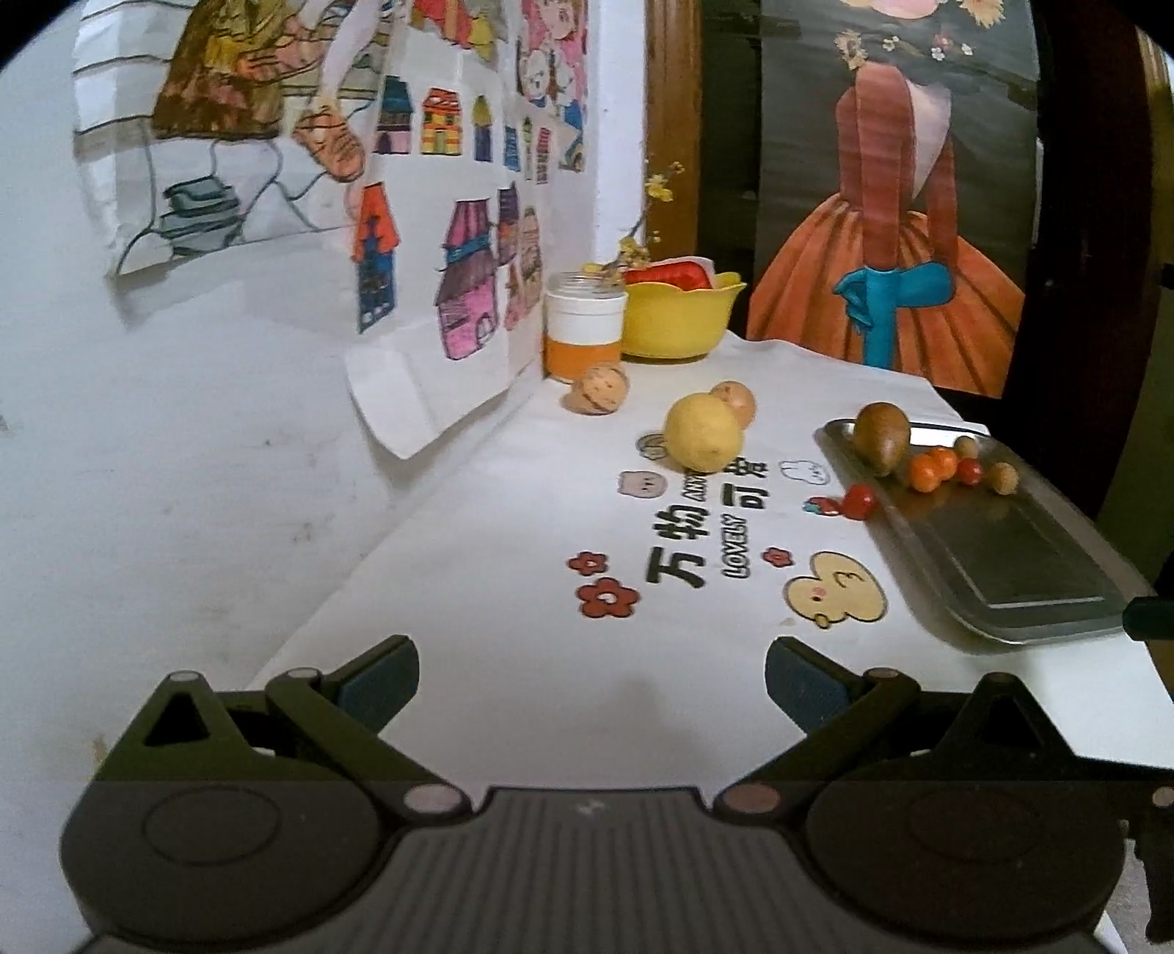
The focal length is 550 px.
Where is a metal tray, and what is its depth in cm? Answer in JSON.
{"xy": [1021, 568], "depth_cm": 28.2}
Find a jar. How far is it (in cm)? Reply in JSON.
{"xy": [585, 306], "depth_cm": 50.5}
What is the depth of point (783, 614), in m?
0.26
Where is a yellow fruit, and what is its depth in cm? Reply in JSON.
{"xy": [703, 435], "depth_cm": 36.2}
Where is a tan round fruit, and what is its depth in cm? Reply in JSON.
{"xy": [601, 389], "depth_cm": 45.9}
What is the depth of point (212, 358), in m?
0.17
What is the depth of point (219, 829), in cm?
4.5
